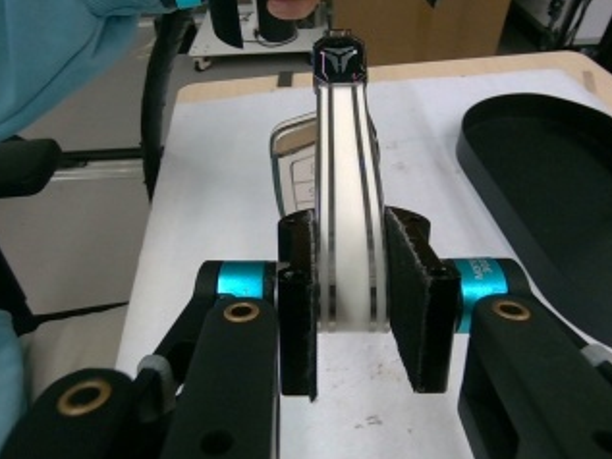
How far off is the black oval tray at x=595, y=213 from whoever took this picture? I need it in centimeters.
36.0 centimeters.
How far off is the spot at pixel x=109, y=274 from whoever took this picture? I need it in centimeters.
119.8 centimeters.
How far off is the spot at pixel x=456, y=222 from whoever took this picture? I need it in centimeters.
36.1 centimeters.
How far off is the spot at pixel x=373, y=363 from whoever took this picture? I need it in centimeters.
27.3 centimeters.
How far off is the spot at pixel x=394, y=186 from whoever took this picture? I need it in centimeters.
39.8 centimeters.
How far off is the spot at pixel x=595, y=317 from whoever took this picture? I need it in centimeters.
26.8 centimeters.
